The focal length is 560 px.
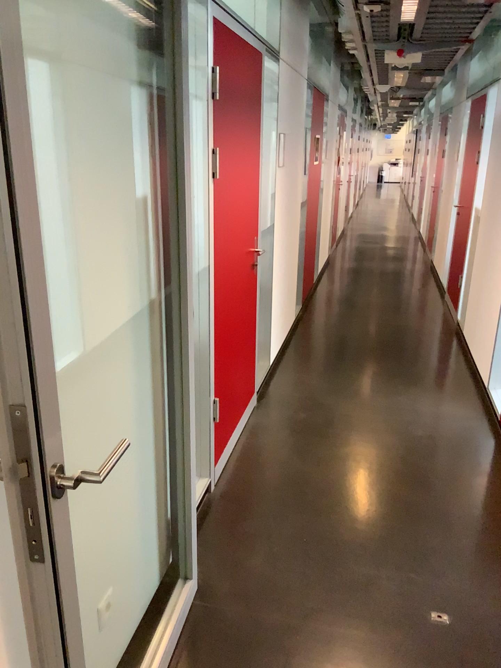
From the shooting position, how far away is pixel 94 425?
1474 mm

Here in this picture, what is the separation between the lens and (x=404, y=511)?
8.54ft

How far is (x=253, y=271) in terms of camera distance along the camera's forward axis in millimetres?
3258

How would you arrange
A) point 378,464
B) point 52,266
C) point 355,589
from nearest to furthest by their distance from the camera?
point 52,266, point 355,589, point 378,464

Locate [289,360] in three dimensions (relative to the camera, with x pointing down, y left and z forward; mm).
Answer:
(265, -319, 4406)

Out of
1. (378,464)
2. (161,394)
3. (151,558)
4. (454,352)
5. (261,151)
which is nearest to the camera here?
(161,394)

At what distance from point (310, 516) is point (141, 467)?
3.54 ft

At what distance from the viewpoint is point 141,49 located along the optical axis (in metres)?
1.51

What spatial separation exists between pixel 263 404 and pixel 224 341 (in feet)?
3.45

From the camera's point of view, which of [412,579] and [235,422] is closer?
[412,579]

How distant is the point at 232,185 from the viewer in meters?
2.62

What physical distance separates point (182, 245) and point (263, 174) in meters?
1.79

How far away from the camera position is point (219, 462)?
288cm

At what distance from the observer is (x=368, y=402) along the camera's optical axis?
3740 millimetres

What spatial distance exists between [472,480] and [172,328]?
1940 mm

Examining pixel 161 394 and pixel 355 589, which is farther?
pixel 355 589

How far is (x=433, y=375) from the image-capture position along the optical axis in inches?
164

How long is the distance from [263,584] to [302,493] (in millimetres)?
647

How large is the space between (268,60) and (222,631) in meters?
2.86

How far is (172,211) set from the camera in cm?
164

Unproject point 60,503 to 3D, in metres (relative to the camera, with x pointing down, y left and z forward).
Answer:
(0.33, 0.35, 1.03)

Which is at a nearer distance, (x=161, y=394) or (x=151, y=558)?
(x=161, y=394)

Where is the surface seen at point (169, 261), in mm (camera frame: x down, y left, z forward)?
(-197, 240, 1671)
